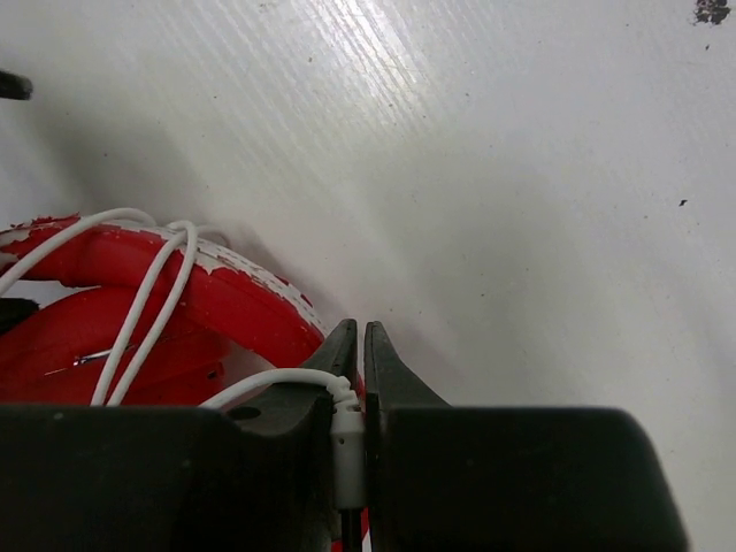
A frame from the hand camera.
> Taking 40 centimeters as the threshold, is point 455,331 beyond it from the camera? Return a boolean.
false
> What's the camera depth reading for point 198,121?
From where the picture was taken, point 198,121 is about 17.3 centimeters away.
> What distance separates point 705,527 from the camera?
The range from the camera to point 705,527 is 20.2 centimeters.
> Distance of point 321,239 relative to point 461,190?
Straight-line distance, point 461,190 to point 321,239: 5.8 centimeters.
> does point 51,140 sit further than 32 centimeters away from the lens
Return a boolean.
false
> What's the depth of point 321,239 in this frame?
The camera sees point 321,239 at a depth of 18.1 centimeters.
